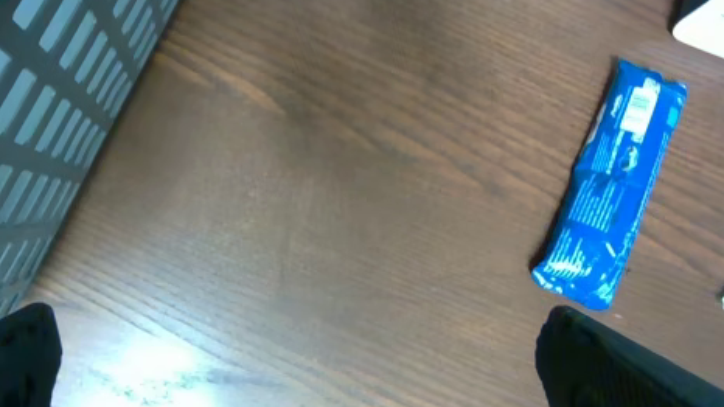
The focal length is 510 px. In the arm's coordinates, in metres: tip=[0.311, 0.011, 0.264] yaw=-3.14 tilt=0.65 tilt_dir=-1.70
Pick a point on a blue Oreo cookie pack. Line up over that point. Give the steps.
Blue Oreo cookie pack: at (614, 174)
Where the gripper would land: (254, 272)
Gap right in the image ≈ 0.263 m
Gap up in the image ≈ 0.074 m
Image right, in the arm's axes = (cos(yaw), sin(yaw)) = (cos(-3.14), sin(-3.14)) = (-1.000, -0.002)
Image up, in the arm's axes = (-sin(yaw), cos(yaw)) = (0.002, -1.000)
Move = gap right * image right + gap up * image up = 0.263 * (-1.000, -0.002) + 0.074 * (0.002, -1.000) = (-0.263, -0.075) m
Target = tip + move = (0.311, 0.011) + (-0.263, -0.075) = (0.048, -0.064) m
Distance to move = sqrt((-0.263)^2 + (-0.075)^2) = 0.273 m
Already lined up (within 0.02 m)? 0.273 >= 0.02, so no
